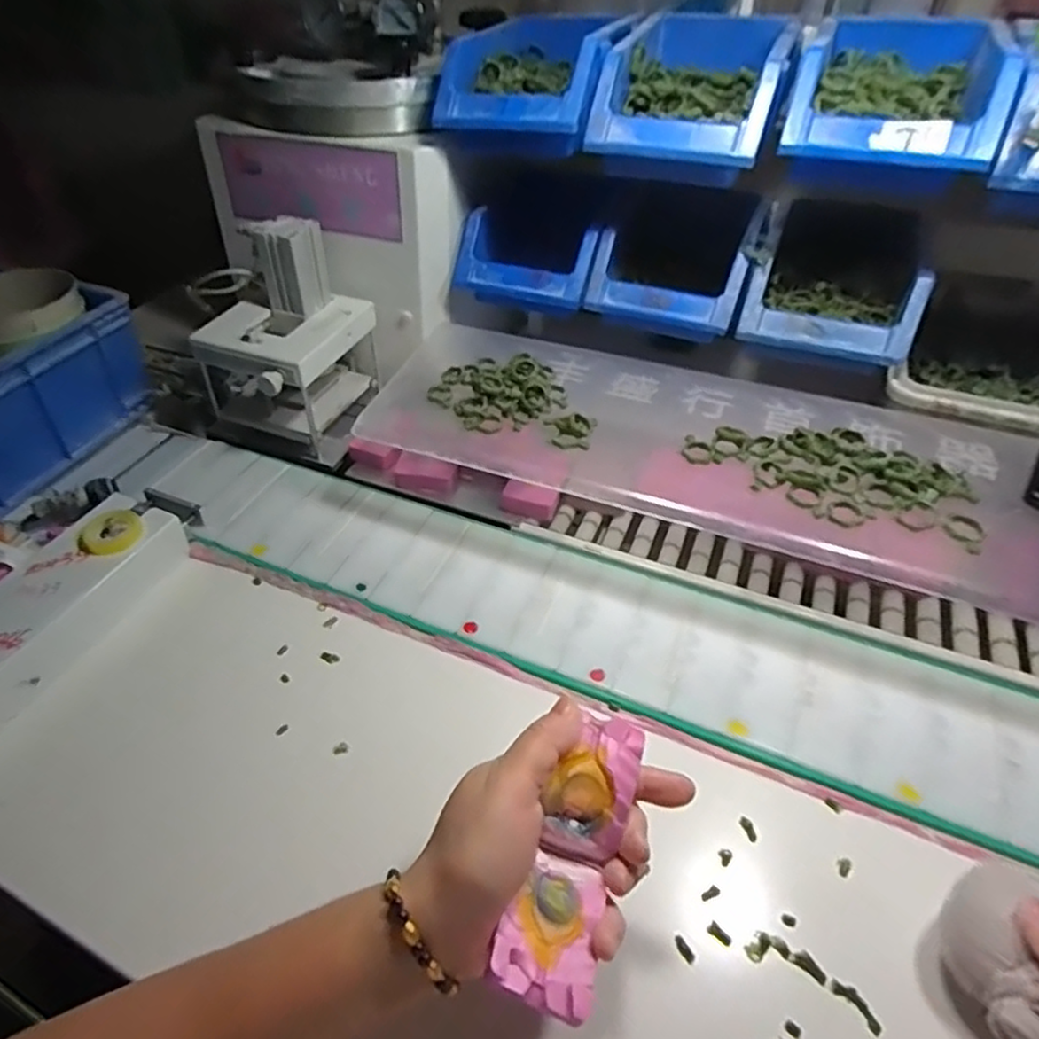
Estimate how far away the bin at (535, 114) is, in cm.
57.7
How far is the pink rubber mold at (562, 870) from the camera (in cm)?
30.7
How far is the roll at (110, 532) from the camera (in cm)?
52.4
